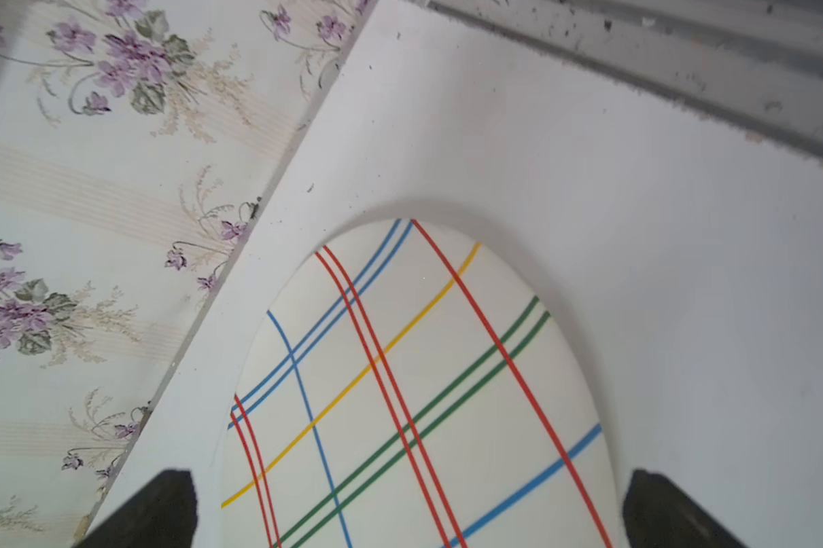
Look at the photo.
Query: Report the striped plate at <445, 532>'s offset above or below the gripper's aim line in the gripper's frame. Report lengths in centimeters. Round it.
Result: 12 cm down relative to the gripper axis.
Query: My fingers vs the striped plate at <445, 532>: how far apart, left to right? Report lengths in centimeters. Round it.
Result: From here, 2 cm to the right.
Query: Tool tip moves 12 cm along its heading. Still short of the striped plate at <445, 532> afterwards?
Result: no
